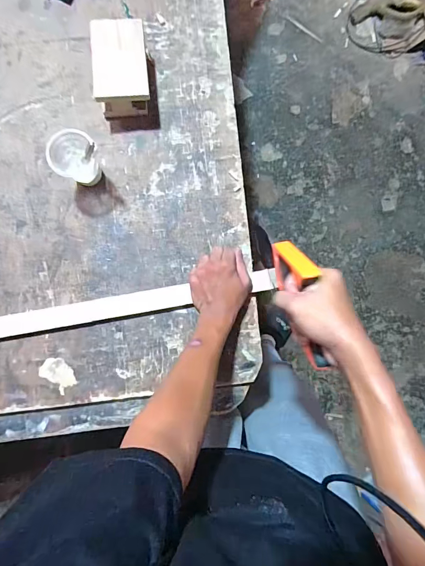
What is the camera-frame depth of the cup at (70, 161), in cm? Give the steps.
Edges: (77, 129), (77, 183)
True span parallel to the image plane ≈ 8.7 cm
Apparent span = 183 − 129 = 54 px
Focal length ≈ 350 px
Distance = focal length × true span ÷ apparent span = 350 × 8.7 ÷ 54 = 56.4 cm
